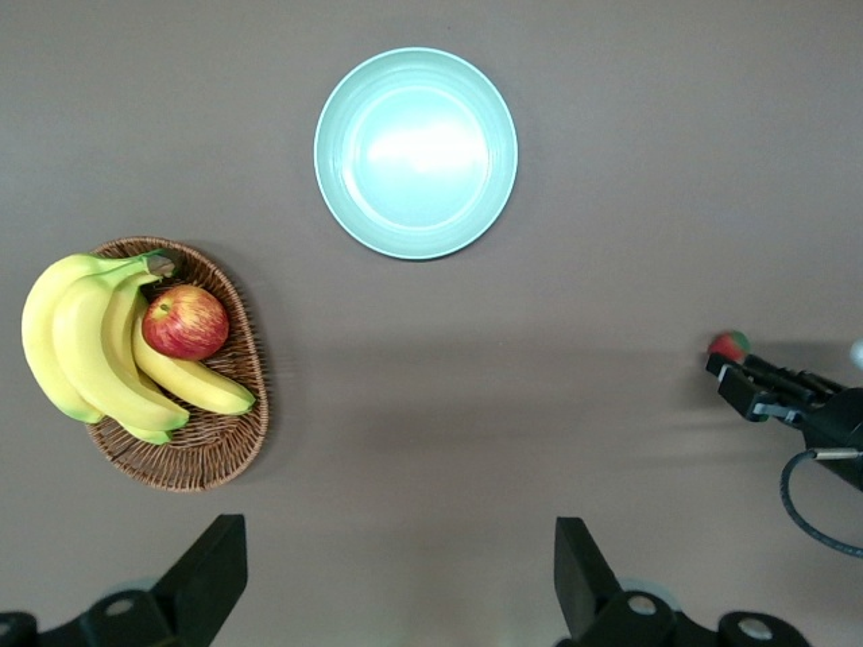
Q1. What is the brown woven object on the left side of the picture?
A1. It is a wicker basket.

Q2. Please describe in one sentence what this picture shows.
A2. A grey surface is seen from above with a basket of bananas and an apple, a light green plate, a small red object resembling a strawberry near a black mechanical device, and dark gripper fingers at the bottom edge.

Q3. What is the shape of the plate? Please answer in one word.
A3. Round

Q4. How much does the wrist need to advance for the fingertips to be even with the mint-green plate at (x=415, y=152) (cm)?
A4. The mint-green plate at (x=415, y=152): 37.6 cm.

